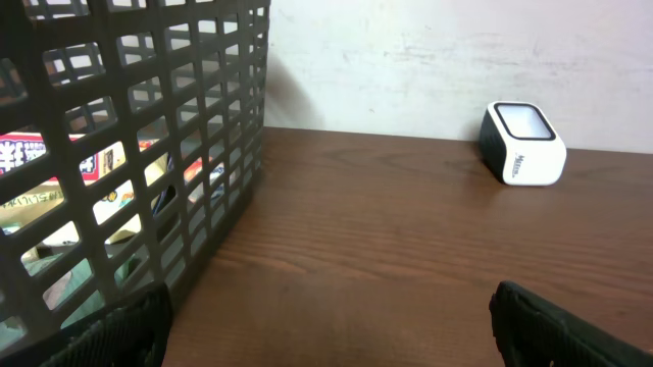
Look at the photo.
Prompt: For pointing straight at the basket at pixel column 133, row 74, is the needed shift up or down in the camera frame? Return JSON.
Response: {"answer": "up"}

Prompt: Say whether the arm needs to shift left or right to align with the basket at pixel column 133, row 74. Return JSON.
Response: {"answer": "left"}

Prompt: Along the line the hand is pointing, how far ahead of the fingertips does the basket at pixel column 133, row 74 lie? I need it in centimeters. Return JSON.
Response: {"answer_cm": 10.5}

